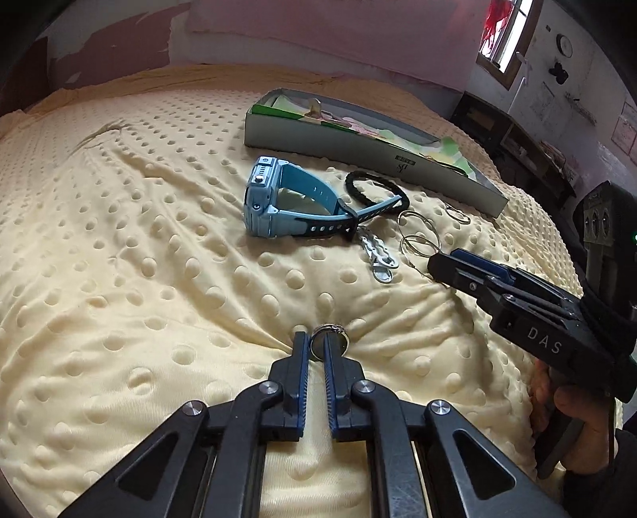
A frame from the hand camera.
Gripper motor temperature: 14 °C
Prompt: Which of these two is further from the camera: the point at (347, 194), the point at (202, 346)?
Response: the point at (347, 194)

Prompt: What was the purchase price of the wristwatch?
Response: The photo cannot show this.

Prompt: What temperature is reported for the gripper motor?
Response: The reported gripper motor temperature is 14 °C.

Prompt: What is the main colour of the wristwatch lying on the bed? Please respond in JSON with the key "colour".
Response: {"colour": "light blue"}

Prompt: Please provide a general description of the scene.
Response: A gripper is positioned over a textured cover, with a small metal ring at the tips of its jaws. A wristwatch, several metal rings and a shallow rectangular container lie further back on the cover. At the right, a person's hand holds another gripper device, with a wall and a window in the background.

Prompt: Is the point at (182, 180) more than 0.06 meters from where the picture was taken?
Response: yep

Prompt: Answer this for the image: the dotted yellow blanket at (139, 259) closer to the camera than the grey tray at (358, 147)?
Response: yep

